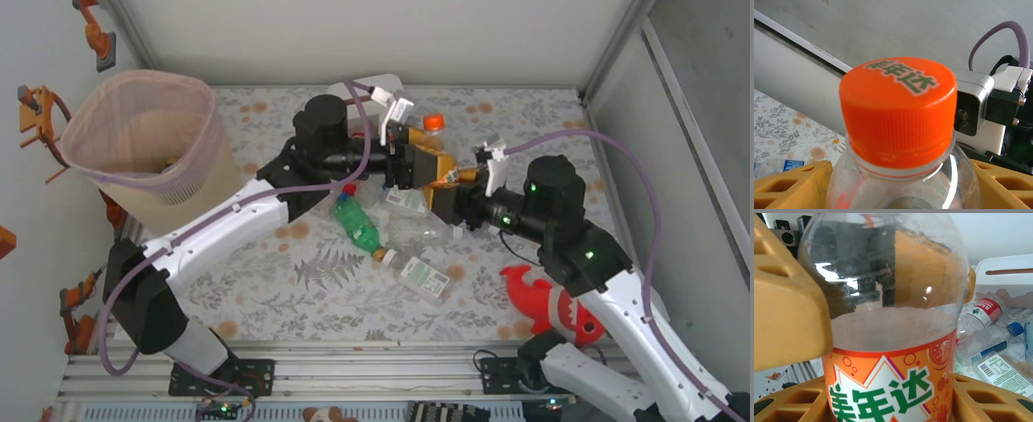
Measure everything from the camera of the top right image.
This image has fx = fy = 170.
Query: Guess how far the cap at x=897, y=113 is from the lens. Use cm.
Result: 4 cm
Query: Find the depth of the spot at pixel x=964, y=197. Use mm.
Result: 65 mm
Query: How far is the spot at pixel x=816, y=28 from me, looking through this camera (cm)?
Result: 60 cm
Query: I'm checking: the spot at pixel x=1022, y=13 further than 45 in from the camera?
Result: No
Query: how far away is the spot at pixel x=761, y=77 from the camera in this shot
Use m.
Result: 0.70 m
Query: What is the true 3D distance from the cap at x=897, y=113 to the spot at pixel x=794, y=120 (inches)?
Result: 25 in
